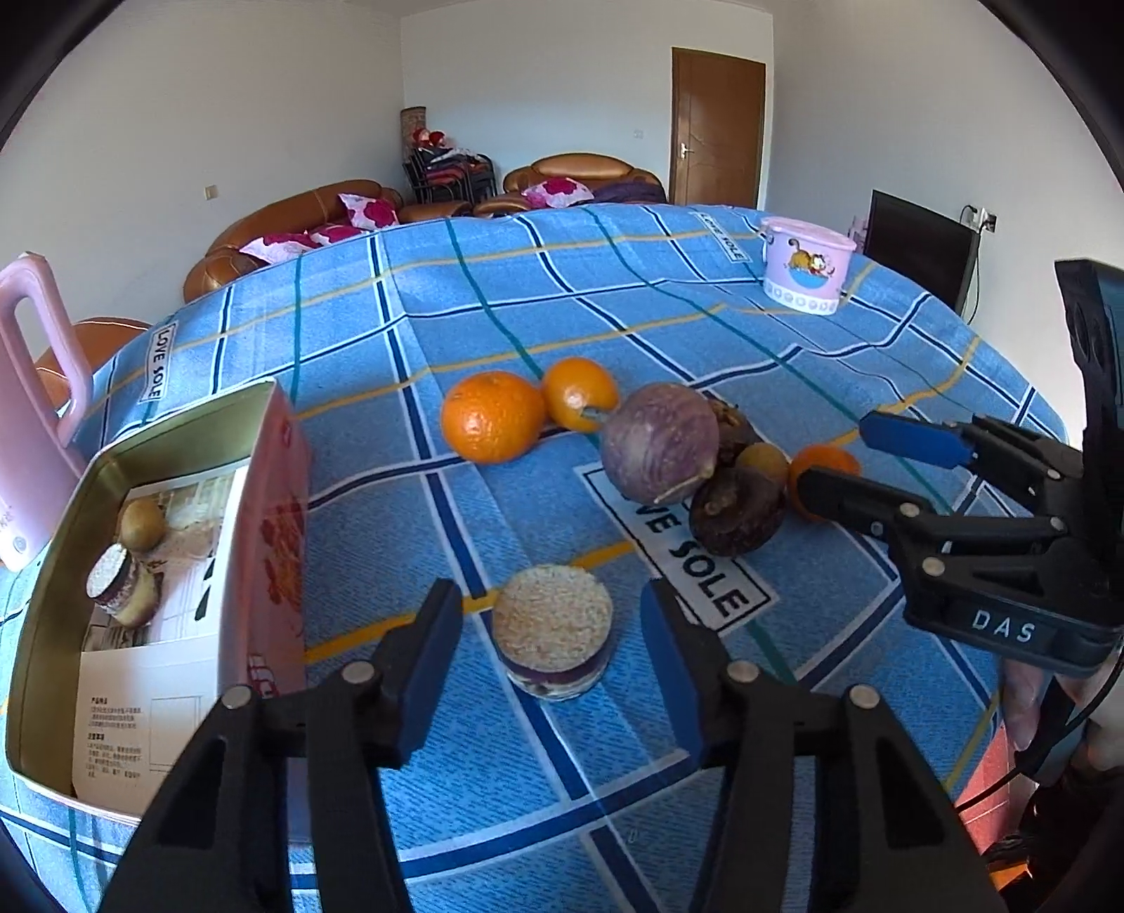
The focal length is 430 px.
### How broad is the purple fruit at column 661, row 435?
4 centimeters

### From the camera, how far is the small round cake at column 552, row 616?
11 centimeters

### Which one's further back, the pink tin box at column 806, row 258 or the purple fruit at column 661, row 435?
the pink tin box

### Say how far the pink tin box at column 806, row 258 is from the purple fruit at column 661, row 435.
33 centimeters

